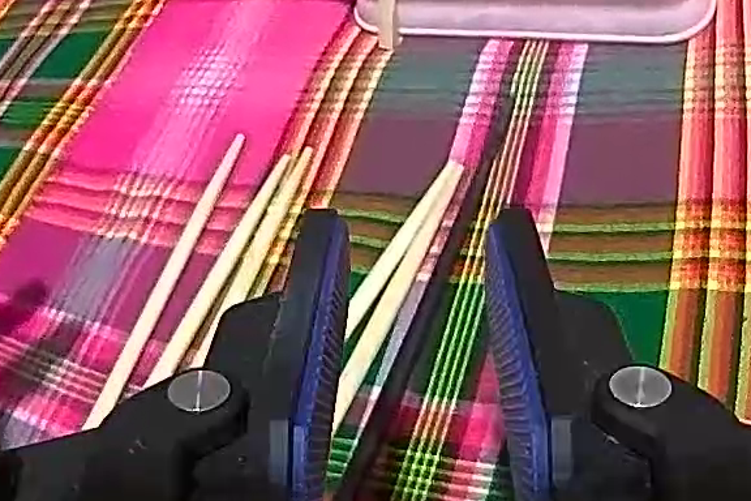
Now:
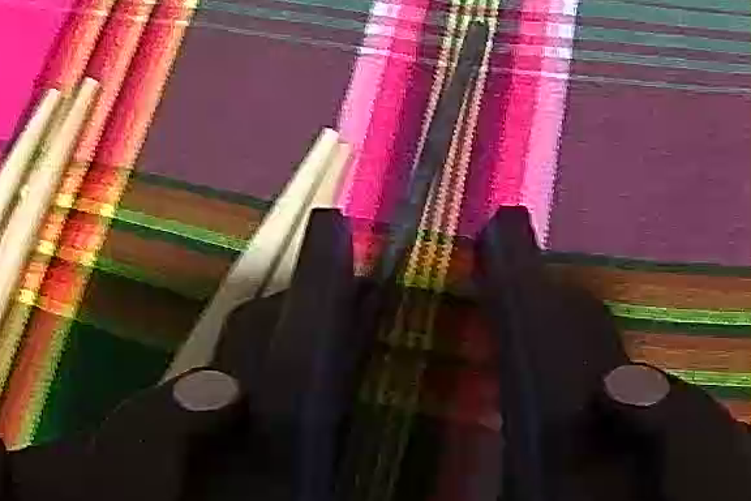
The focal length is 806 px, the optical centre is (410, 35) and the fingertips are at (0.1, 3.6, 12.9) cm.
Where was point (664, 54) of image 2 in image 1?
[627, 105]
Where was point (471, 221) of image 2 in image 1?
[519, 198]
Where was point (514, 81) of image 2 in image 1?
[543, 128]
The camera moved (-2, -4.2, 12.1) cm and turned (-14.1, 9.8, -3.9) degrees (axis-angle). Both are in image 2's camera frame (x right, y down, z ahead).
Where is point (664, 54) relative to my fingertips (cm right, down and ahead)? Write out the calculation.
Same point in image 1: (627, 105)
Lens distortion: small
With the camera's turn undone = (627, 105) rotated by (14.1, -9.8, 3.9) degrees = (486, -84)
Disparity in x = 486 - 664 = -178 px
Pixels from centre = 486 - 410 = 76 px
Depth = (focal length × move right - pixels from centre × move ahead) / disparity = (806 × (-2) - 76 × 12.1) / (-178) = (-1612 - 919.6) / (-178) = -2531.6 / (-178) = 14.2 cm
Right of the camera = (x - centre x) × depth / focal length = (664 - 410) × 14.2 / 806 = 4.5 cm
Down from the camera = (y - centre y) × depth / focal length = (54 - 35) × 14.2 / 806 = 0.3 cm
Offset = (right, down, depth) - fingertips = (4.5, 0.3, 14.2) - (0.1, 3.6, 12.9) = (4.4, -3.3, 1.3) cm
Between the fingers? no
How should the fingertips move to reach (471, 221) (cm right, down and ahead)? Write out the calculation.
Same point in image 1: (519, 198)
Lens distortion: small
With the camera's turn undone = (519, 198) rotated by (14.1, -9.8, 3.9) degrees = (375, -1)
Disparity in y = -1 - 221 = -222 px
Pixels from centre = -1 - 35 = -36 px
Depth = (focal length × move down - pixels from centre × move ahead) / disparity = (806 × (-4.2) - (-36) × 12.1) / (-222) = (-3385.2 - (-435.6)) / (-222) = -2949.6 / (-222) = 13.3 cm
Right of the camera = (x - centre x) × depth / focal length = (471 - 410) × 13.3 / 806 = 1.0 cm
Down from the camera = (y - centre y) × depth / focal length = (221 - 35) × 13.3 / 806 = 3.1 cm
Offset = (right, down, depth) - fingertips = (1.0, 3.1, 13.3) - (0.1, 3.6, 12.9) = (0.9, -0.5, 0.4) cm
Between the fingers? yes
